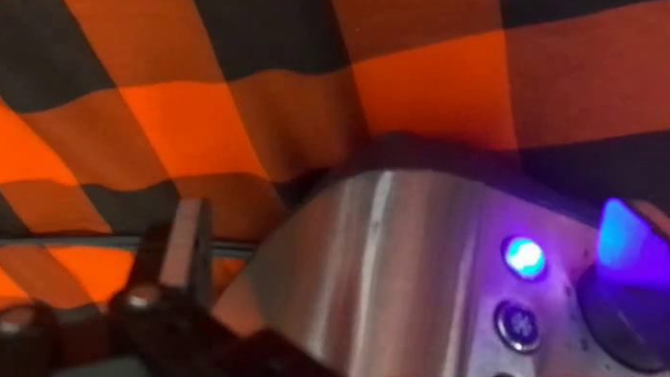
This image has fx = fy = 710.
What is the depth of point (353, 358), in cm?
15.1
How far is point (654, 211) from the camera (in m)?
0.15
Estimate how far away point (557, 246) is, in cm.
16.6
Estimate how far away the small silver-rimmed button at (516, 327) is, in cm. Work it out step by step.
True size ≈ 1.0 cm
Edges: (516, 303), (516, 350)
Size in the image = 350 - 303 = 47 px
Distance from the camera = focal length × true size / size in the image = 710 × 1.0 / 47 = 15.1 cm
